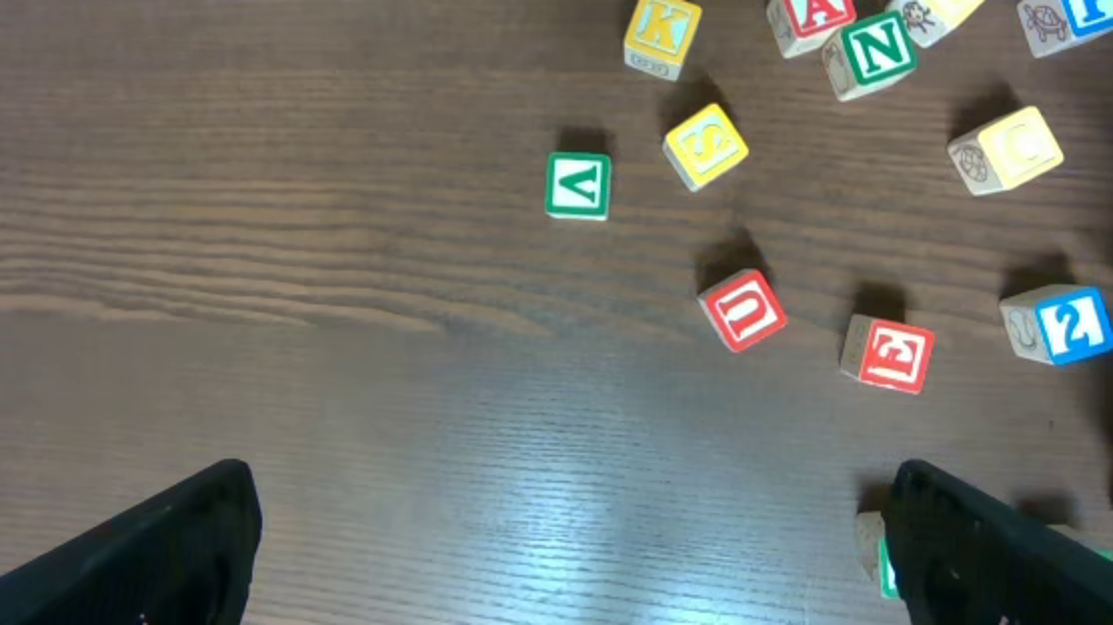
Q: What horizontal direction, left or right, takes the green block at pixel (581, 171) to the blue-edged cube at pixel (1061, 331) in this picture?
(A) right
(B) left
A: A
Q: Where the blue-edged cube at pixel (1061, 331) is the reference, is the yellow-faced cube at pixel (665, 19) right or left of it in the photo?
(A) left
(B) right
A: A
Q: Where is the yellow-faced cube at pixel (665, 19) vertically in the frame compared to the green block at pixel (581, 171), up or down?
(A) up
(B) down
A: A
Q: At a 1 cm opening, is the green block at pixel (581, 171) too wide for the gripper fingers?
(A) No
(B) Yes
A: B
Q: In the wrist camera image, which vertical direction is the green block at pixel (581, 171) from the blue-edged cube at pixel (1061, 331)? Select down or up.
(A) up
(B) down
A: A
